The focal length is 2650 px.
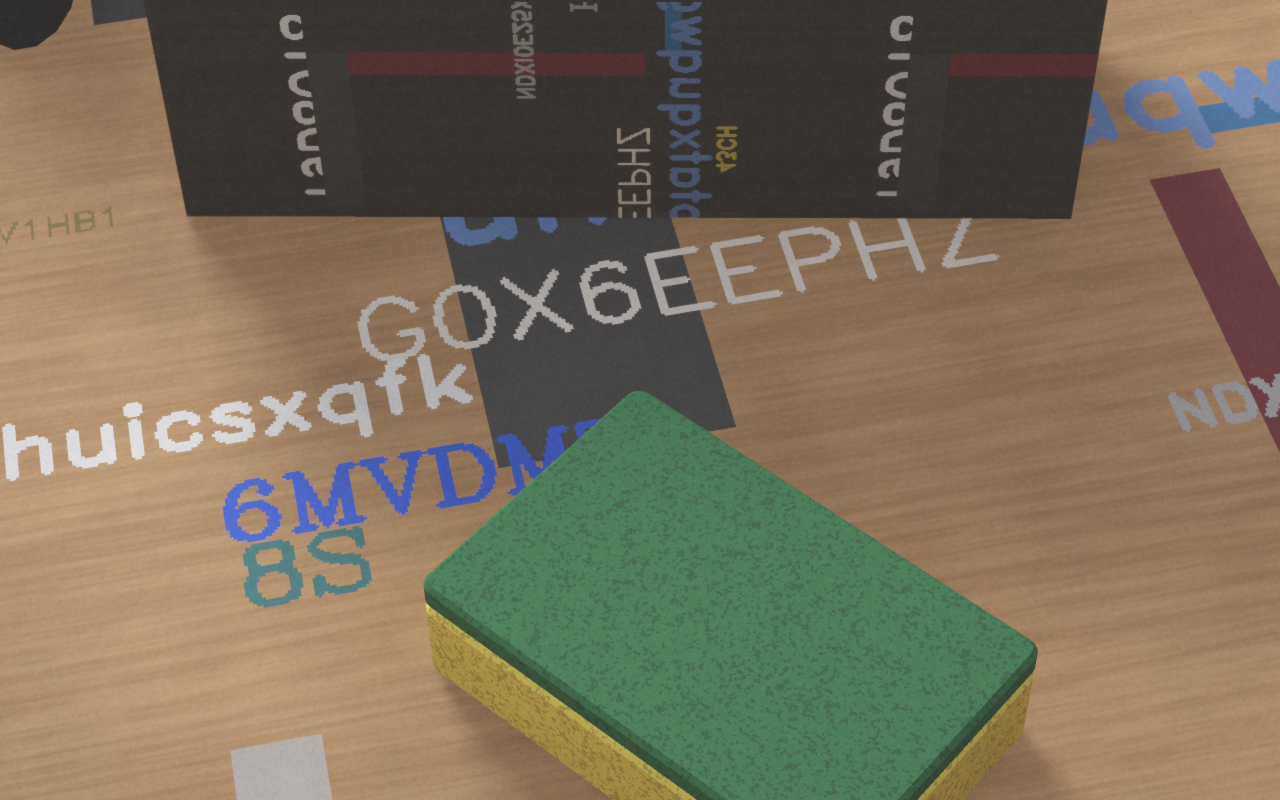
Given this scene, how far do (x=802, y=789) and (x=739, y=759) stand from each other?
0.040 feet

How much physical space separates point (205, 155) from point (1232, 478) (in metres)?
0.223

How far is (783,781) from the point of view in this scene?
0.452 metres

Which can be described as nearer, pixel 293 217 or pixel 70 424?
pixel 70 424

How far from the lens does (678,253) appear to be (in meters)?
0.569

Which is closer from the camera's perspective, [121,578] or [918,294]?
[121,578]

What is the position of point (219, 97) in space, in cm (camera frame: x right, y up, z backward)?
(-8.7, 6.3, -54.9)

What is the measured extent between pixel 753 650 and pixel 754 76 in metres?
0.132

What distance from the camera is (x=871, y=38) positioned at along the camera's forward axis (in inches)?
21.03

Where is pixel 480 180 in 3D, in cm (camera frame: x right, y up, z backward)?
(-3.4, 4.7, -56.7)

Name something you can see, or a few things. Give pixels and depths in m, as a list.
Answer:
- sponge (719, 632): 0.472 m

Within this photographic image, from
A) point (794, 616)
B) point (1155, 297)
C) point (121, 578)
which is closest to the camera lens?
point (794, 616)

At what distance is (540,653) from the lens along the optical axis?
1.541ft

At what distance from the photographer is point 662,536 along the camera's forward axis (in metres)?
0.486

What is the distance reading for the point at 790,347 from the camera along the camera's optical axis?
0.552m

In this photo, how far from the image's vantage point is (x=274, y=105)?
1.806 feet

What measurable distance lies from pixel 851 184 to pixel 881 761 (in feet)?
0.510

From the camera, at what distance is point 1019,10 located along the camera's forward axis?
0.528m
